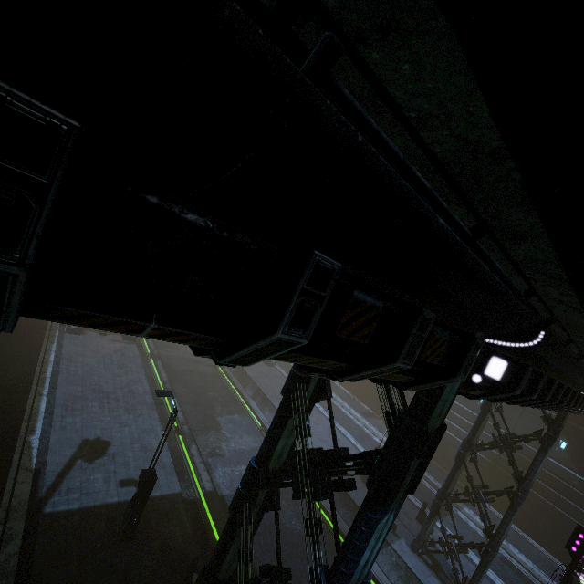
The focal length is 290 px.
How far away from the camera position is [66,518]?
10156 millimetres

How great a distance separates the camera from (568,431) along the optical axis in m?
21.8

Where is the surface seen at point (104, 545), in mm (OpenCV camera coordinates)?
(-6347, 8570, 9883)

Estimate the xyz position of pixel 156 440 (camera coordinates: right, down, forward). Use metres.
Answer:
(-7.15, 7.82, 15.41)

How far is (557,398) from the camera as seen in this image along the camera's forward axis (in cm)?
743

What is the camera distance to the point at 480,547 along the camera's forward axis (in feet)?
44.8

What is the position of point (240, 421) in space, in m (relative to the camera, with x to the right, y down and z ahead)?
(-3.96, 9.91, 22.42)

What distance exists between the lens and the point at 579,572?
1190 cm

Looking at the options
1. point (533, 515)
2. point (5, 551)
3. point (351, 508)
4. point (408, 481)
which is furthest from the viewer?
point (533, 515)

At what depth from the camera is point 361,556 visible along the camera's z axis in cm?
462

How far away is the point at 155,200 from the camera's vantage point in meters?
1.23

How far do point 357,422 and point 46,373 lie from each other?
2502cm

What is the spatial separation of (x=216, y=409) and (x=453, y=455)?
21965mm

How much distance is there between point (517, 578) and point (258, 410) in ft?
61.0

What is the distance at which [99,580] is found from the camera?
894 cm

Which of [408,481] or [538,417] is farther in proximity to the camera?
[538,417]

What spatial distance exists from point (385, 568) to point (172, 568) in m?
10.9

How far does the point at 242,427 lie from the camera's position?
71.3 feet

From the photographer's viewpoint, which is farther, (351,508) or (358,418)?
(358,418)

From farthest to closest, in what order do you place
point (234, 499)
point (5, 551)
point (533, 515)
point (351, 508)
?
point (533, 515)
point (351, 508)
point (5, 551)
point (234, 499)

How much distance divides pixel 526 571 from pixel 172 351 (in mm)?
30621

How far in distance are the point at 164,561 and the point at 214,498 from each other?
152 inches

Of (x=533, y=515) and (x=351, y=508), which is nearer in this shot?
(x=351, y=508)
